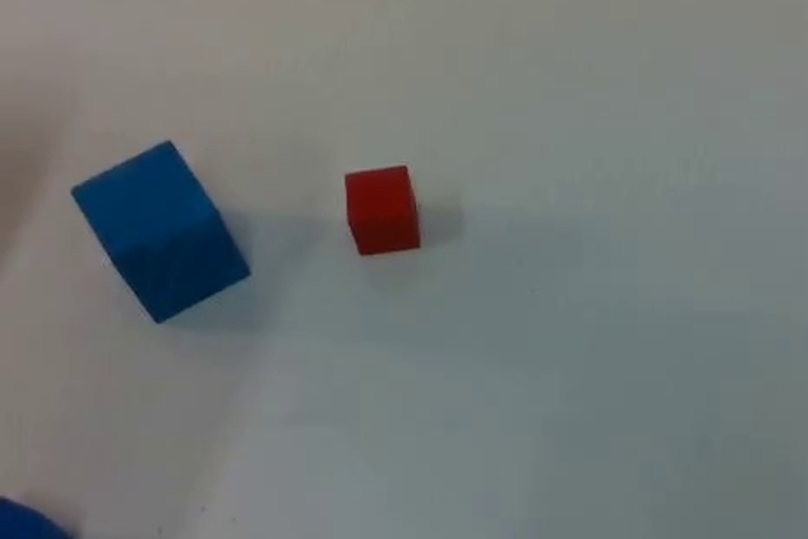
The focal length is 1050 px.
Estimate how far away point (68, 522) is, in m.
0.447
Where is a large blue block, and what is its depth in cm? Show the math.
Pixel: (160, 229)
Opposite edges: (112, 260), (212, 202)
Size in pixels = sqrt((212 - 112)^2 + (260 - 202)^2) = 116 px
True size ≈ 4.9 cm
Distance from the camera = focal length * true size / size in pixels = 1050 * 4.9 / 116 = 44.4 cm
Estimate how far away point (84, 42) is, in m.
0.585
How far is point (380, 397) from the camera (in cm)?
47.1
